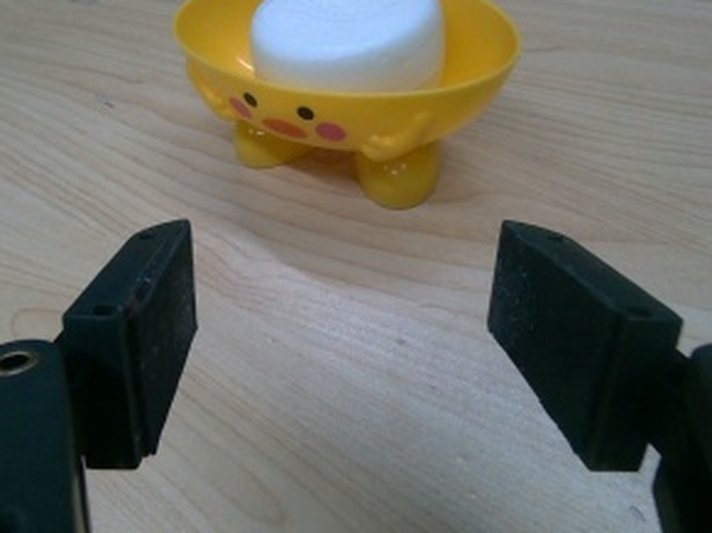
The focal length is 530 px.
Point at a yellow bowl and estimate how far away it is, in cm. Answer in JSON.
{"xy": [390, 125], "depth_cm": 16.2}
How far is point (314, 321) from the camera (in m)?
0.176
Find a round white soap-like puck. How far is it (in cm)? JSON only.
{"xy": [348, 25], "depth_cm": 16.6}
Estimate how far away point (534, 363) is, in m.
0.089
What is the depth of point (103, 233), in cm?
21.7
